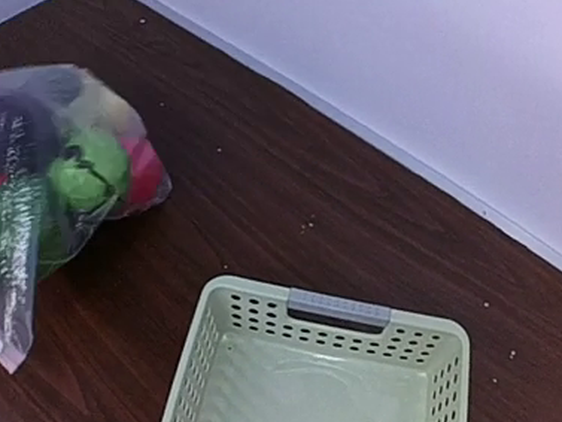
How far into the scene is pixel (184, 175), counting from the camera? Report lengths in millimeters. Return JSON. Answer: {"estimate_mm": 555}
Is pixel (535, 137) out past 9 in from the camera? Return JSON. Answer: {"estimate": true}
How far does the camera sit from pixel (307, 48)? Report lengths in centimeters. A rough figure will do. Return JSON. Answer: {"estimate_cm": 63}
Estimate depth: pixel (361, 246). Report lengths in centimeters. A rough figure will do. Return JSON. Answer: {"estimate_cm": 51}
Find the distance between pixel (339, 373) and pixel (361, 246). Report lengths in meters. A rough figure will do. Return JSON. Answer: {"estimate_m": 0.14}
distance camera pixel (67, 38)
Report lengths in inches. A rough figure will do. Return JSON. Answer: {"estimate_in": 28}
